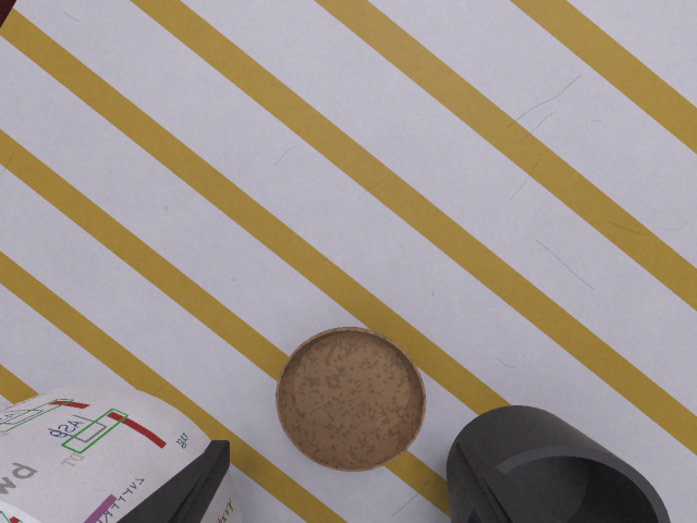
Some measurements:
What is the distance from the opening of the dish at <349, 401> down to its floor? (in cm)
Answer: 1.2 cm
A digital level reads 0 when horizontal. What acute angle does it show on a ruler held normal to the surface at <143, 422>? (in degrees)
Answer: 6°
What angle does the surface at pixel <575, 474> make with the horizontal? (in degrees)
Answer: 0°
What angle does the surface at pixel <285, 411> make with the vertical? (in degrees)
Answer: 19°
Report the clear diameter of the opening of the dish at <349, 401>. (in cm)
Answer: 6.4 cm
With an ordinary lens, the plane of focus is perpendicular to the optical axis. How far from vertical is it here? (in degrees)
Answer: 83°
